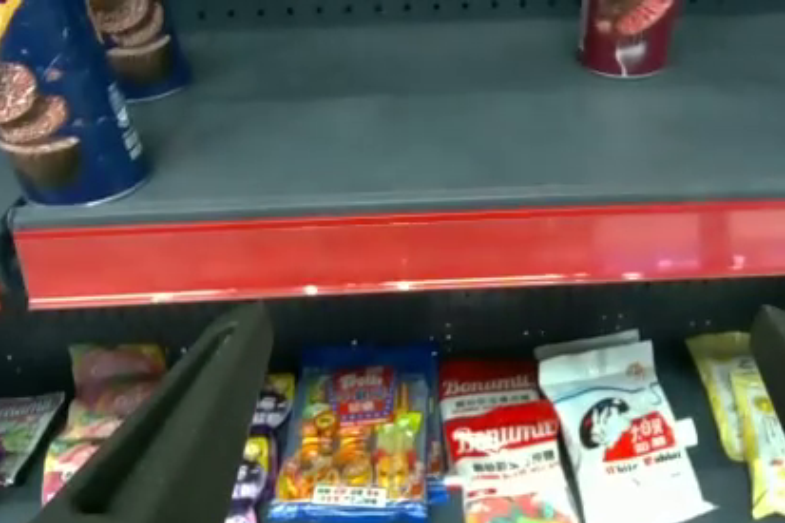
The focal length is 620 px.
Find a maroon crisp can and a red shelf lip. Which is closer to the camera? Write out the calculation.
Maroon crisp can: at (631, 59), depth ≈ 43.1 cm
Red shelf lip: at (500, 248), depth ≈ 32.6 cm
Depths: 32.6 < 43.1
Answer: red shelf lip
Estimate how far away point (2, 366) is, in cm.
78.8
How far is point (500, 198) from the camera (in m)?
0.33
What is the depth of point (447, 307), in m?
0.76
